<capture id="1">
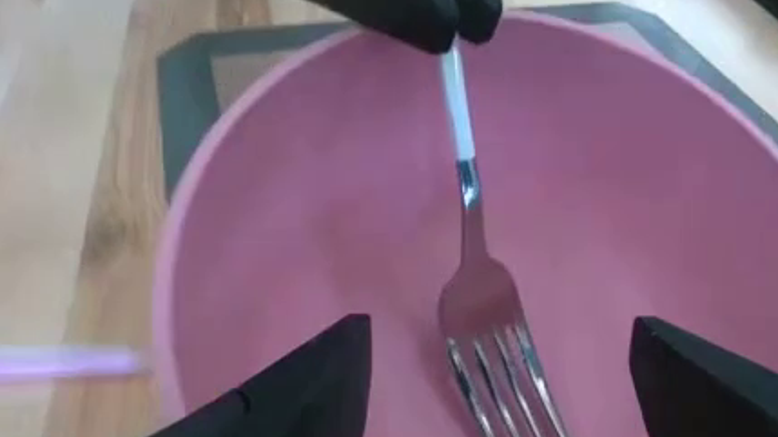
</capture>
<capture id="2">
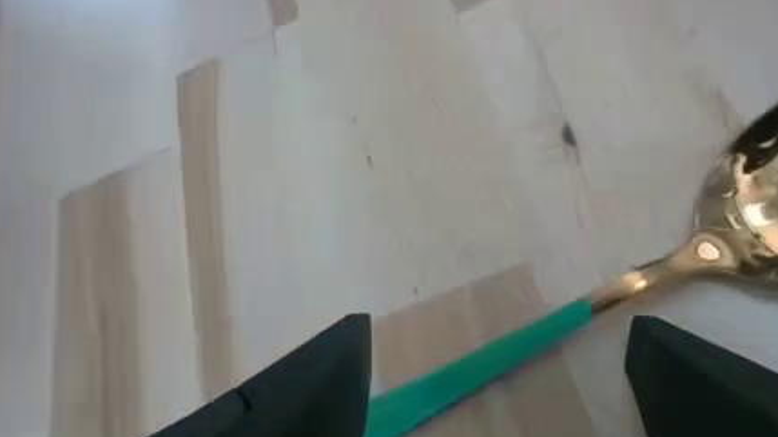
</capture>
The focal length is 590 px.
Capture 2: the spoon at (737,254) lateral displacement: 41 millimetres to the right
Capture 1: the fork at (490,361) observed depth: 177 millimetres
